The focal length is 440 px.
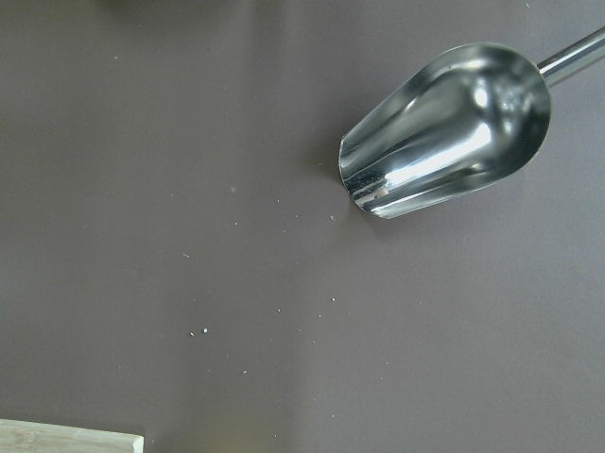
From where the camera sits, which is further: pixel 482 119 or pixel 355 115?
pixel 355 115

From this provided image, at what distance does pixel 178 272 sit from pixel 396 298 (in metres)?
0.170

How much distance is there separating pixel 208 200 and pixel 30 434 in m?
0.220

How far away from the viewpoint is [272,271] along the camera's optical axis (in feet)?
1.105

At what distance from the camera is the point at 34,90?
362 millimetres

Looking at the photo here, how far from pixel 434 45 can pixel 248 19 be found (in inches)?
5.87

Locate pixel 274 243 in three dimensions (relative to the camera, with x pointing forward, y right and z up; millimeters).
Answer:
(338, -23, -14)

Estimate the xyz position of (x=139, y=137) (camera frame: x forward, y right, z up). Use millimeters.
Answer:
(352, -132, 71)

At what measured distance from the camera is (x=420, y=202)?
31.0 centimetres

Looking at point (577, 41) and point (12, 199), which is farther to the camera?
point (12, 199)

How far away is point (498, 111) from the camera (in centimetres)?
26.5

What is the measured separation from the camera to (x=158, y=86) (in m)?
0.354

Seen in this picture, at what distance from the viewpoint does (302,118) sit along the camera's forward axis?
0.343 m

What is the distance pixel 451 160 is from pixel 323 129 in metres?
0.105

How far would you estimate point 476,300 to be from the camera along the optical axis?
1.063ft

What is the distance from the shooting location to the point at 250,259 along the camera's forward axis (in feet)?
1.112

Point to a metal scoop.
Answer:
(443, 128)

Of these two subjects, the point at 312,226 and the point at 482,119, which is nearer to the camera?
the point at 482,119
